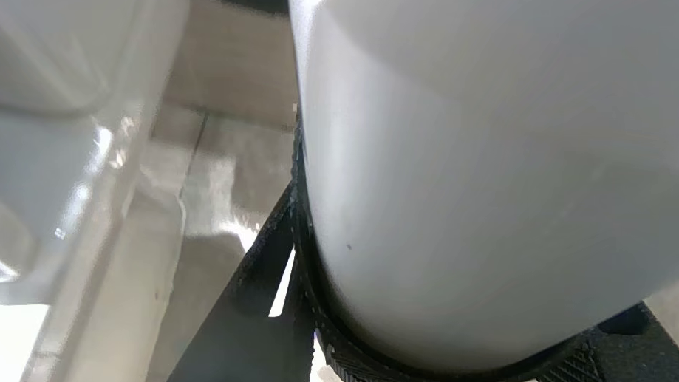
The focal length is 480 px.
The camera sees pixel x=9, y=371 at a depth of 22.2 cm.
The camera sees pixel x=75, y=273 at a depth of 25.2 cm.
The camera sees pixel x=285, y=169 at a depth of 76.0 cm.
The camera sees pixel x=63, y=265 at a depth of 23.8 cm.
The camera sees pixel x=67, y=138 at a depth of 24.7 cm.
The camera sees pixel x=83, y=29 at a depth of 22.5 cm.
